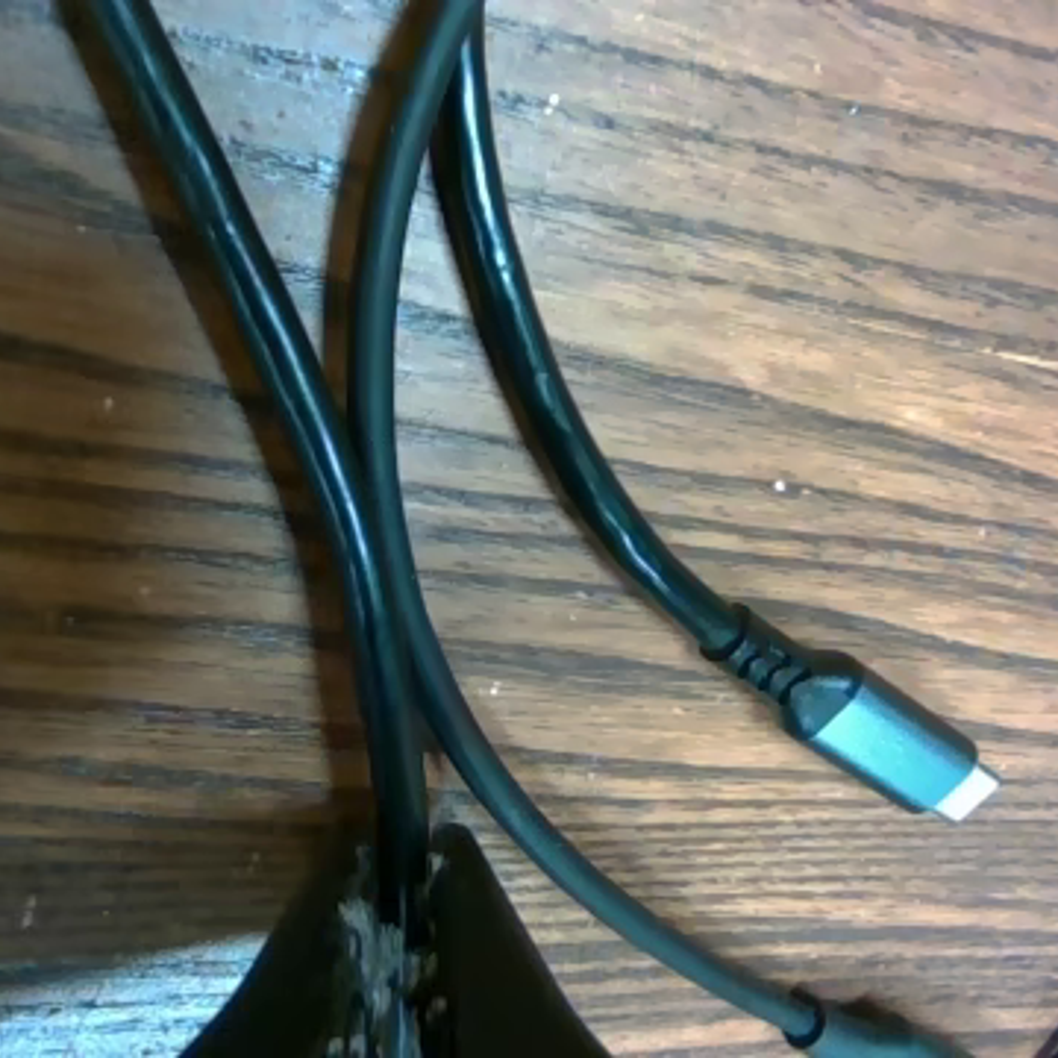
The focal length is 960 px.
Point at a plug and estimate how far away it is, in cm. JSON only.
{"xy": [856, 718], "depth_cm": 10.8}
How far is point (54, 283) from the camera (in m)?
0.077
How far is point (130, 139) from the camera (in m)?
0.077
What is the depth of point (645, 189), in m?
0.091
